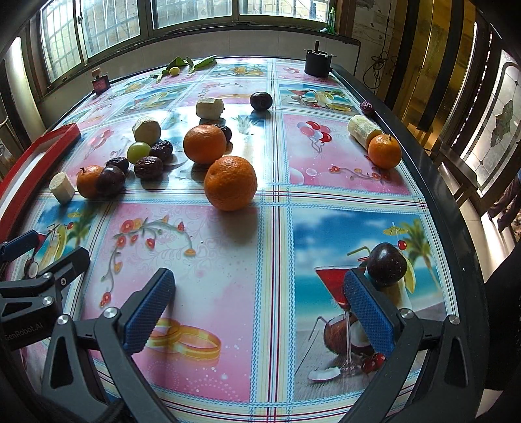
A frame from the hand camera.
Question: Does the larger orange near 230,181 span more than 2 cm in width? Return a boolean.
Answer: true

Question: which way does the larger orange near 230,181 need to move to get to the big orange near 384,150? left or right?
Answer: right

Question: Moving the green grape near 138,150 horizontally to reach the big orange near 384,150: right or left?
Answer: right

